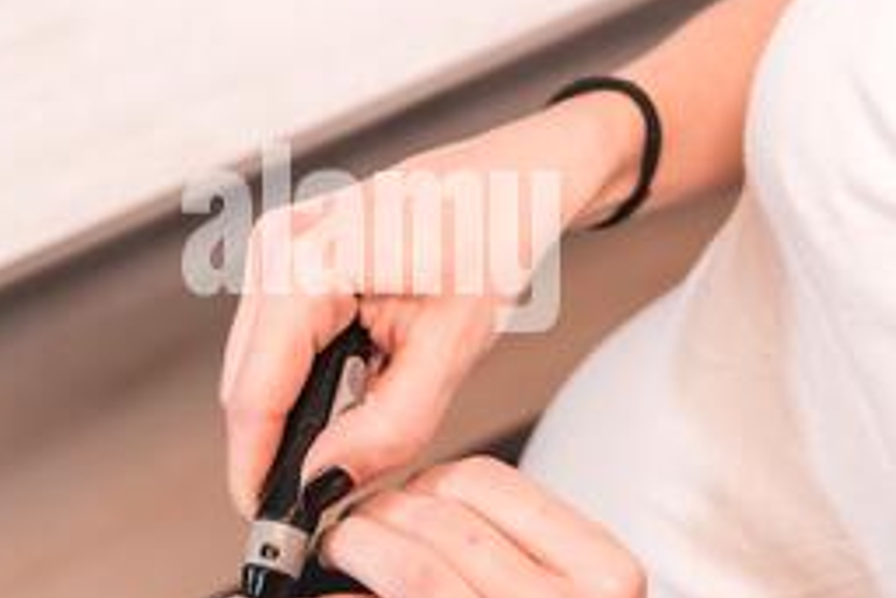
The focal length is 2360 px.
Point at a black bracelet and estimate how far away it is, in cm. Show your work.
Location: (649, 134)
Edge pixels: (603, 75), (642, 204)
Size in pixels = √((642 - 603)² + (204 - 75)²) = 135 px
Real size ≈ 4.7 cm
Distance from the camera = focal length × real size / size in pixels = 2360 × 4.7 / 135 = 82.2 cm
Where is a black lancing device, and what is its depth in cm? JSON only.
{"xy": [288, 463], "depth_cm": 71.1}
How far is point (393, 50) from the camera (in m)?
0.84
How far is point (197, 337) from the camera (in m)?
1.20
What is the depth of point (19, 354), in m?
1.21
